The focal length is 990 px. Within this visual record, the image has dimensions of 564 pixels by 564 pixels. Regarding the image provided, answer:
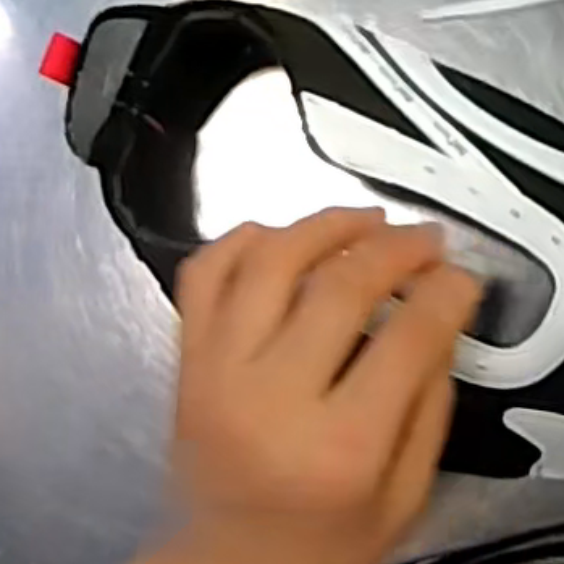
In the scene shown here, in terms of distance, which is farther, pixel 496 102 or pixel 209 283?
pixel 496 102

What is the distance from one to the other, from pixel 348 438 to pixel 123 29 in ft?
0.57

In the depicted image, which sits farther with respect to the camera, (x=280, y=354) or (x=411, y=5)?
(x=411, y=5)

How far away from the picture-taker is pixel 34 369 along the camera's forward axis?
1.500 ft

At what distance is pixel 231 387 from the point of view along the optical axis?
0.28m

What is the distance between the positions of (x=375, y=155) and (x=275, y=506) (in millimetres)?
132

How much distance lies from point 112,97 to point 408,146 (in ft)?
0.35

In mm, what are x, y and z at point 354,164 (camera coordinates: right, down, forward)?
(25, -40, 341)

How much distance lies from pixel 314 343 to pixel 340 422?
24 millimetres

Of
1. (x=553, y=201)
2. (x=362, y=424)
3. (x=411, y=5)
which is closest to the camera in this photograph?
(x=362, y=424)

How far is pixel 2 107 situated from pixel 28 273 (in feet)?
0.24

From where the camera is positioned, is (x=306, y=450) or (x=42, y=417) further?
(x=42, y=417)

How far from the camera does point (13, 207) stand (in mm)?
450

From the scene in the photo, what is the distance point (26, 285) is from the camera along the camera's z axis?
1.494 ft

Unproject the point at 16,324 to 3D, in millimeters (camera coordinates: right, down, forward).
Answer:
(-122, 19, 458)

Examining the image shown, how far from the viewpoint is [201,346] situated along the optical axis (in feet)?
0.96

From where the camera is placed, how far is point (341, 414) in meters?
0.27

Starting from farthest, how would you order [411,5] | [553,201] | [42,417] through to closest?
[42,417]
[411,5]
[553,201]

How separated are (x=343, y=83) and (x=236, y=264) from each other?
0.10 meters

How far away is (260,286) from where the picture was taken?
28.5cm

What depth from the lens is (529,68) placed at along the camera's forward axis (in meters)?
0.41

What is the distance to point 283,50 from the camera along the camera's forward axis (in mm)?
353

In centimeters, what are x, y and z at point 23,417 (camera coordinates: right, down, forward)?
(-12.0, 6.3, 46.0)
